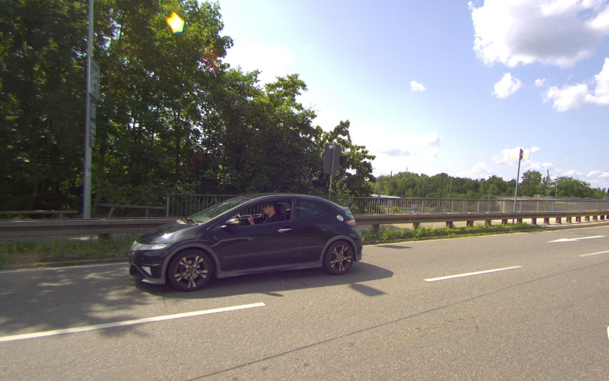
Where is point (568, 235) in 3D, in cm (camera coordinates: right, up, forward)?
(986, -163, 1246)

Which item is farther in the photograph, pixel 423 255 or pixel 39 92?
pixel 39 92

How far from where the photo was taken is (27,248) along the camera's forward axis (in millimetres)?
6622

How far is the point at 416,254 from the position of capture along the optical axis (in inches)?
316

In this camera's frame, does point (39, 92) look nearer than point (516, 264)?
No

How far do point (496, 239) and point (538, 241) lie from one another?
48.4 inches

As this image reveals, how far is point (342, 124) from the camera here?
1868 cm

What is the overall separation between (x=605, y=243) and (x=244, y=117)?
1306 centimetres

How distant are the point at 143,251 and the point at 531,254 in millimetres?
9470

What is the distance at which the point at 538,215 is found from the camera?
20.0 m

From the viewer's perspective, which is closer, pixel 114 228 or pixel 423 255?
pixel 114 228

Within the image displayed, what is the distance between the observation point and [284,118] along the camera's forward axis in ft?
39.0

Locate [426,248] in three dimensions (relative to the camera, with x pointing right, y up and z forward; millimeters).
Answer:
(3357, -1527, 9115)

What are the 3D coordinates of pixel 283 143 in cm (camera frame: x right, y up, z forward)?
(-86, 184, 1346)

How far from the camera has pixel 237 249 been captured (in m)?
5.53

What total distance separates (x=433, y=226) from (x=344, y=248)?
7.40m

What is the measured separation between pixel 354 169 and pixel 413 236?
658cm

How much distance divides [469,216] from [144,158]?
12690 mm

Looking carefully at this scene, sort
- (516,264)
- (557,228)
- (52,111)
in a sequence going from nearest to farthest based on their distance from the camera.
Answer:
(516,264), (52,111), (557,228)

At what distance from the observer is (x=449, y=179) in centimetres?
4970

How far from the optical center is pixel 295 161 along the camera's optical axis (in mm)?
13134

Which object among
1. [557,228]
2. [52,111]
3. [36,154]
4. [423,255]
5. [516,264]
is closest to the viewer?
[516,264]

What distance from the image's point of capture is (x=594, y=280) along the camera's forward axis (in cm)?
601
